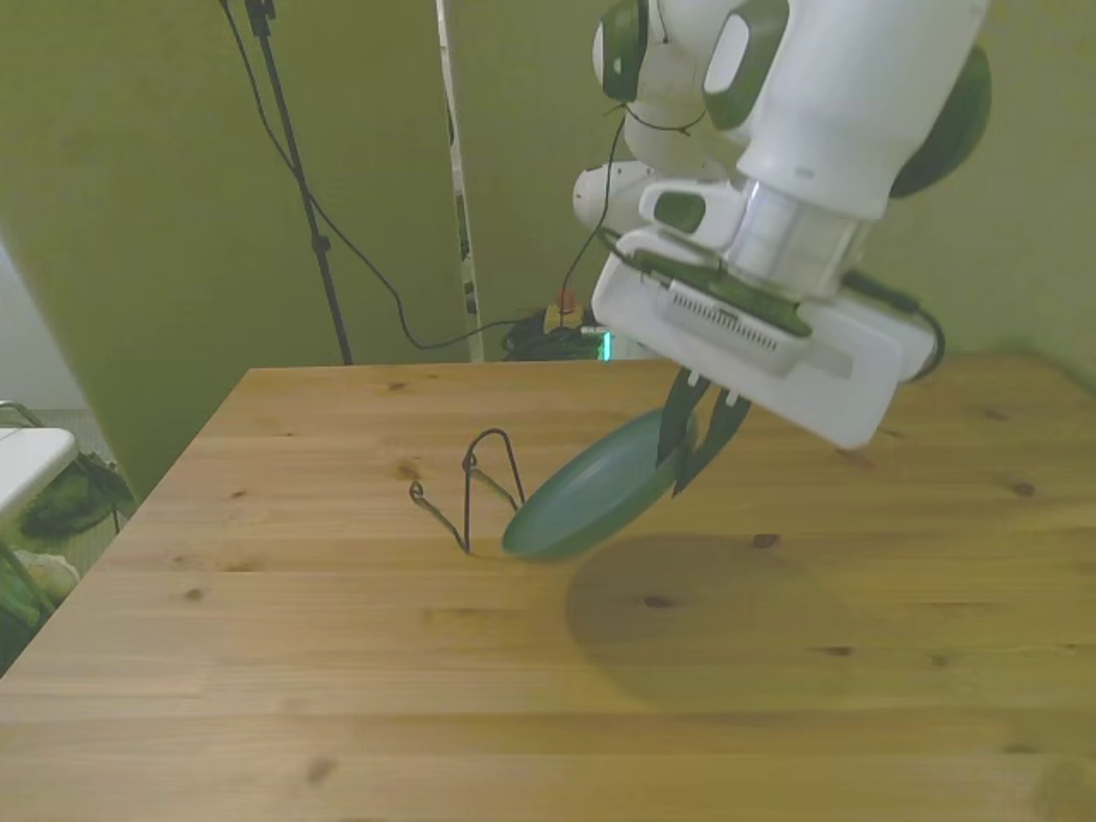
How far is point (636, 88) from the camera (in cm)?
76.1
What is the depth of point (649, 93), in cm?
77.1
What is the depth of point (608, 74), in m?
0.755
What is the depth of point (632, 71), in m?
0.740
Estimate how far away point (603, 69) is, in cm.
76.0
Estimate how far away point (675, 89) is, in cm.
75.9
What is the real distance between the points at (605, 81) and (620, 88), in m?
0.021
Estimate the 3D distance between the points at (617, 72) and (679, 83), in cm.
7.0
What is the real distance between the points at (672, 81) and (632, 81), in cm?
4.4
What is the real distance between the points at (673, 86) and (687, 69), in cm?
2.4
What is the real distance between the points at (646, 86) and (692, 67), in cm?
5.4
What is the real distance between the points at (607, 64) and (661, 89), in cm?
6.9
